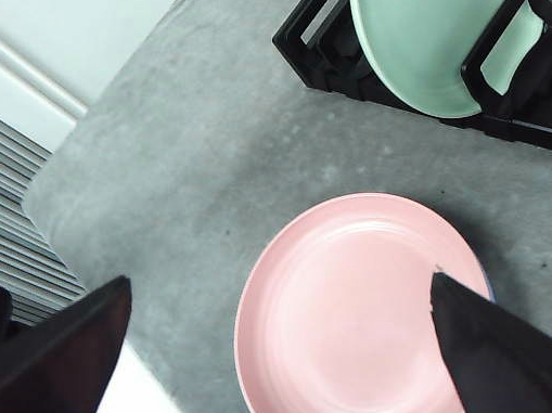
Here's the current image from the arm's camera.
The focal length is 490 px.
What's the left-right separation from the fingertips to the pink plate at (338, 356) in centimetres? 4.3 cm to the right
Depth of the pink plate from the viewer in centimetres? ~37.1 cm
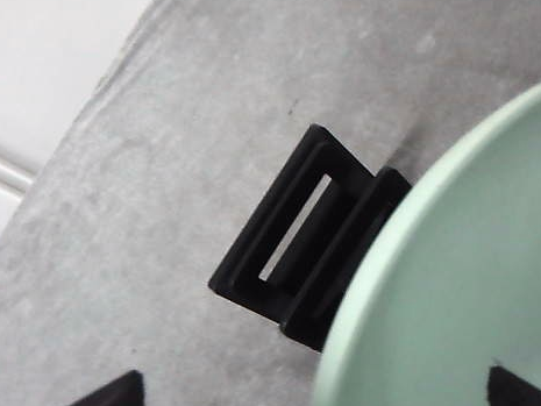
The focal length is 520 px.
What's the left-right separation from the fingertips to the green plate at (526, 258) in centimetres? 6.5 cm to the right
Depth of the green plate from the viewer in centimetres? ~16.3 cm
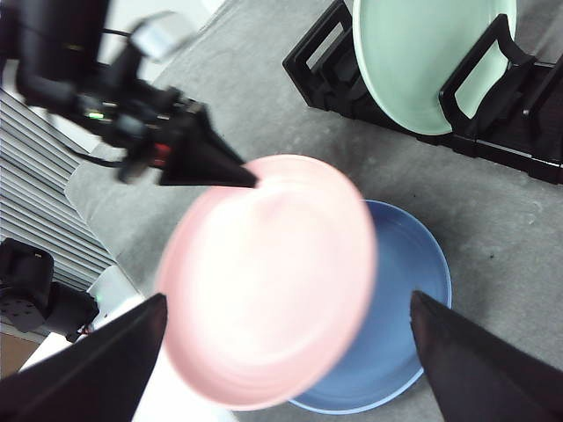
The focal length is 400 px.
What's the left-right separation from the fingertips to the pink plate at (266, 272) in centimetres? 1.9 cm to the left
Depth of the green plate at (411, 43) from the viewer in centimetres? ~37.3 cm
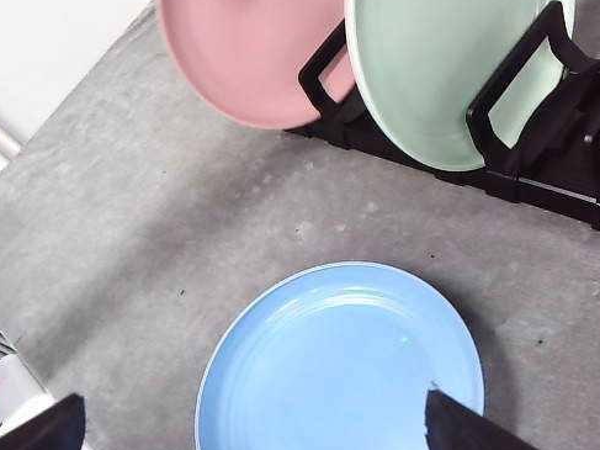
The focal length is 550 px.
What's the left-right separation from the fingertips to the green plate at (426, 43) in centimetres? 11.4 cm to the right
Depth of the green plate at (426, 43) from the viewer in centimetres? ~37.2 cm
